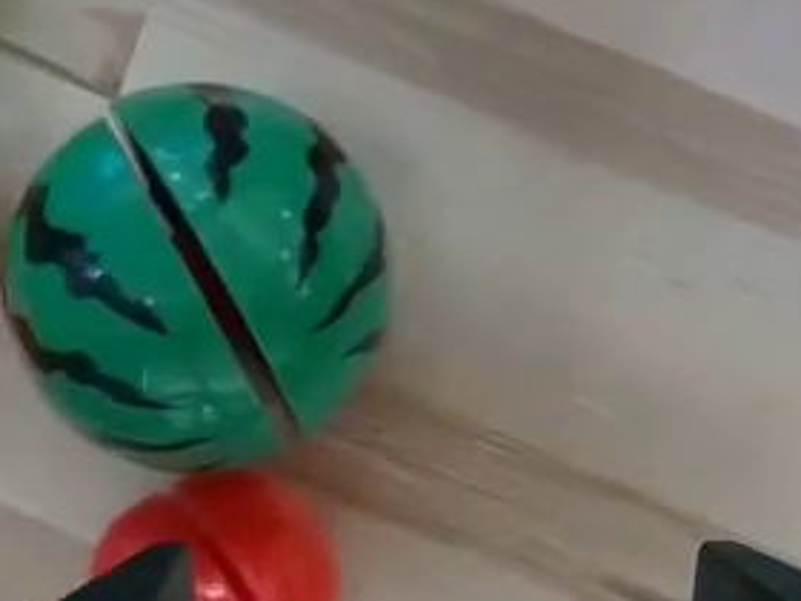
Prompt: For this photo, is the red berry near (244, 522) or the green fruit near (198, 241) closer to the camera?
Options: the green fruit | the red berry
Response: the green fruit

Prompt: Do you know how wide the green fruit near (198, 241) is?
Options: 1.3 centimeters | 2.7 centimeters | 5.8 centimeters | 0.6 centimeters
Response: 5.8 centimeters

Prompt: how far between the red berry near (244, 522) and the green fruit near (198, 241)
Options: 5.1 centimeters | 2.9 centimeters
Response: 5.1 centimeters

